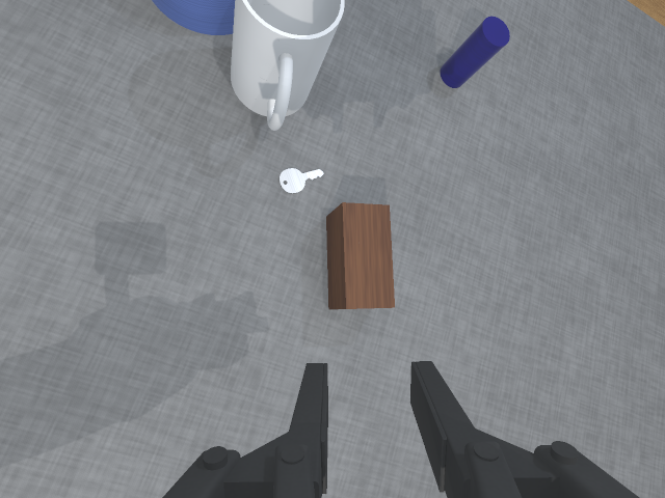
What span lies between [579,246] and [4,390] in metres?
0.567

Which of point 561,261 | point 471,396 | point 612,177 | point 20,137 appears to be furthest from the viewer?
point 612,177

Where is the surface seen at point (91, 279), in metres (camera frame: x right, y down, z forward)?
(-0.189, 0.024, 0.298)

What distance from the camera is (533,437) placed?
0.392 m

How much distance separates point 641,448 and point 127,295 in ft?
1.849

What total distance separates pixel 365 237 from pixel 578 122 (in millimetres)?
364

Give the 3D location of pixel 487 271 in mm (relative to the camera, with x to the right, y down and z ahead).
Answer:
(167, 24, 408)

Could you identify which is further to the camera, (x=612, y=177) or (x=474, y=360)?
(x=612, y=177)

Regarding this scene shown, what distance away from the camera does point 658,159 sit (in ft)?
1.702

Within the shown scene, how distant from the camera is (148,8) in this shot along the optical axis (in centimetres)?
34.5

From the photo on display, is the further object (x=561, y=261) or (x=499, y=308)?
(x=561, y=261)

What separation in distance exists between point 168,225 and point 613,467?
20.64 inches

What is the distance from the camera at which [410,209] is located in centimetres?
39.3

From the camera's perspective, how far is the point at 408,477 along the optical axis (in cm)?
34.7

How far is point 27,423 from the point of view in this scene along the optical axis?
27.2 cm

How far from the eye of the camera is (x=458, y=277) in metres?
0.397

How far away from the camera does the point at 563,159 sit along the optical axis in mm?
467
